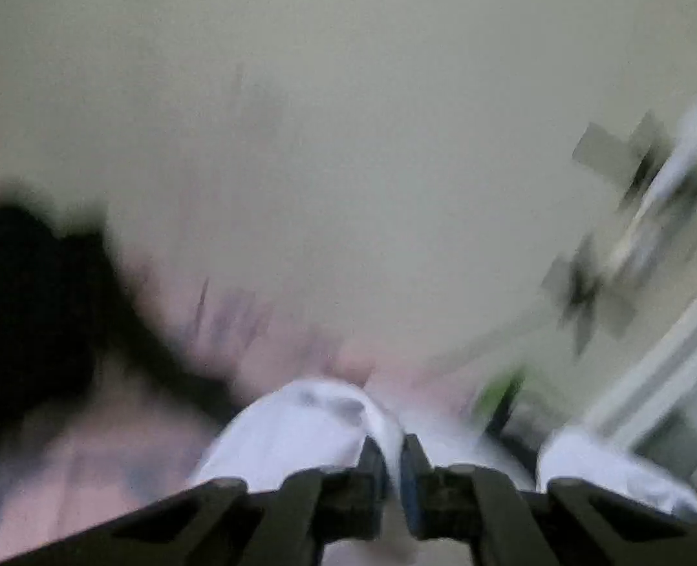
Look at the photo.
> How far back from the lens is pixel (455, 286)? I need it in meters. Roughly is fine.
Depth: 0.65 meters.
> Pixel (229, 497) and pixel (596, 233): how much farther off is the second one? I need it in meters. Roughly is fine.
Roughly 0.56 meters farther from the camera.
> Tell me the distance between the camera and pixel (220, 201). I need it in meters. Roughly is fine.
Somewhere near 0.55 meters.
> I'm trying to tell which is farther from the camera, pixel (46, 447) or pixel (478, 5).
Pixel (478, 5) is further away.
> Is the gap between the camera and pixel (422, 312) smaller than 1 meter?
yes
